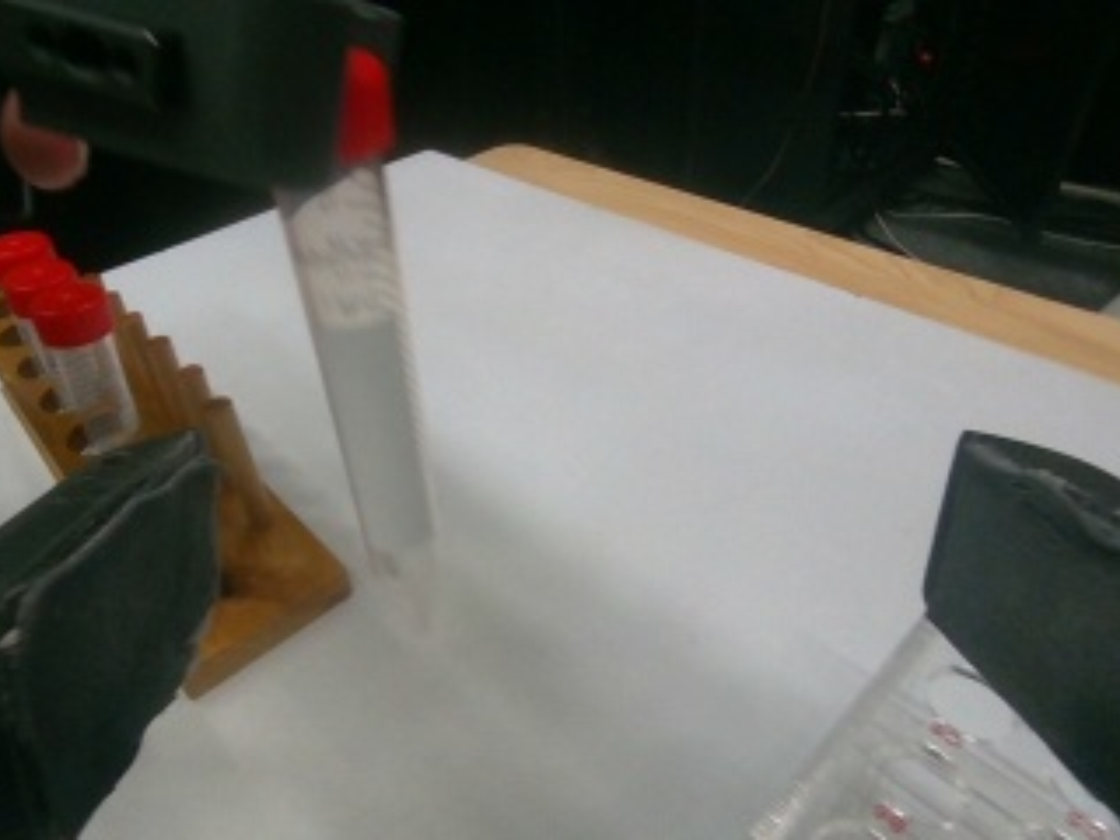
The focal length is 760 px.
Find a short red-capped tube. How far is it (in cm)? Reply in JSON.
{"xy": [68, 309], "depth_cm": 21.4}
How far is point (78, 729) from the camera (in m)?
0.064
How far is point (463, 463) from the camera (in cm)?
34.4
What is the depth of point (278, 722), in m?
0.252
